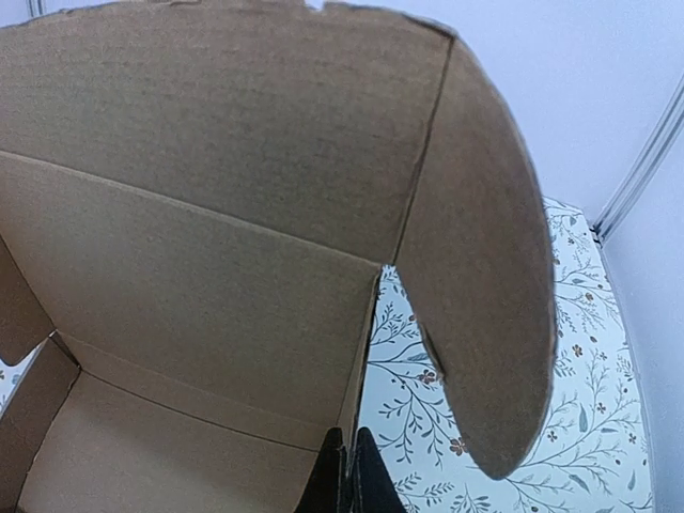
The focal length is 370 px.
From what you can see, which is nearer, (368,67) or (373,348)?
(368,67)

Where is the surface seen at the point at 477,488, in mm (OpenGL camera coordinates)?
(118, -208, -262)

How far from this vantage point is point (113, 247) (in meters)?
0.146

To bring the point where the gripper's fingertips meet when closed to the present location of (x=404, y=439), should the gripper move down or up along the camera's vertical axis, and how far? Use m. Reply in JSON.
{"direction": "down", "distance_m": 0.111}

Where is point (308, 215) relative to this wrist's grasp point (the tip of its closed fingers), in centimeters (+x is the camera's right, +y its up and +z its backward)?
(-1.2, 6.5, -2.1)

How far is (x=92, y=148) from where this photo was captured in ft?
0.360

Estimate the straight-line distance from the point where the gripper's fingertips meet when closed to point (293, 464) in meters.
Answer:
0.205

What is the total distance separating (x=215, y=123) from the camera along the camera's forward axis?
0.320ft

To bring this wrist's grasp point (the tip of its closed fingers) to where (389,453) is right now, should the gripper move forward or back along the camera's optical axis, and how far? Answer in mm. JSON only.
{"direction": "back", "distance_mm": 17}

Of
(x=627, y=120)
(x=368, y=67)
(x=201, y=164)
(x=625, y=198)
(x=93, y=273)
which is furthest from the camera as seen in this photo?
(x=625, y=198)

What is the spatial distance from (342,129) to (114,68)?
75mm

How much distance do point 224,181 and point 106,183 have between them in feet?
0.185

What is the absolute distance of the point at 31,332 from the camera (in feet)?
0.701

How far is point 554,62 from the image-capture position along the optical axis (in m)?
0.423

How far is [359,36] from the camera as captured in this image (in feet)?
0.244

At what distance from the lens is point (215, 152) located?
10.5cm

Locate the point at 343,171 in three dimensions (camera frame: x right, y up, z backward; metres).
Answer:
(0.000, 0.023, -0.101)

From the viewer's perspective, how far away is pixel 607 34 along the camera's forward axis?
364 mm

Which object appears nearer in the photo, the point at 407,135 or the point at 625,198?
the point at 407,135

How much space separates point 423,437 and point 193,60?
1.055 ft

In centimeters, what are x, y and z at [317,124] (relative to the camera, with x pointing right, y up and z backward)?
(-0.7, 3.4, -9.2)

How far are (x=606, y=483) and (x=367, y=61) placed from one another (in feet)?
1.429

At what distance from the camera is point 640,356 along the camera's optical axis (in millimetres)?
375

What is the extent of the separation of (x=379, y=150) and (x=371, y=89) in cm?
1.7

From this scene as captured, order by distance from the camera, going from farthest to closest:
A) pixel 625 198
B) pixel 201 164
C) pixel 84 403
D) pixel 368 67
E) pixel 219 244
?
pixel 625 198 → pixel 84 403 → pixel 219 244 → pixel 201 164 → pixel 368 67

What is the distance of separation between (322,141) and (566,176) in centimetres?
61.0

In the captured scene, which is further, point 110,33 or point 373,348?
point 373,348
